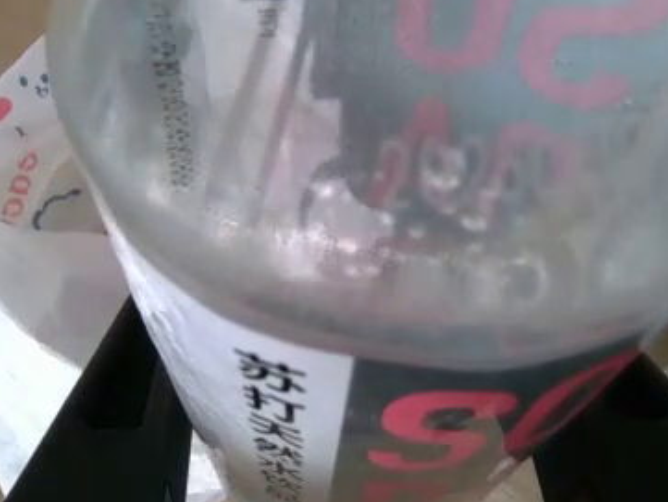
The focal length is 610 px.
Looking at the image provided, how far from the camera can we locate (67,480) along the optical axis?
7.1cm

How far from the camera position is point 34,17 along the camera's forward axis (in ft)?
1.43

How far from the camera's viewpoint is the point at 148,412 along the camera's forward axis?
0.08 m

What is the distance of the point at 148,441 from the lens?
0.253 ft

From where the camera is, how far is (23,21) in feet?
1.42

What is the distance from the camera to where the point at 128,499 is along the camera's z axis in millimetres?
70

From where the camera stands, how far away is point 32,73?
0.871 ft

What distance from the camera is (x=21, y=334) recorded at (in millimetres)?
175

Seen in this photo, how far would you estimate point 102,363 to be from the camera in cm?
8.7
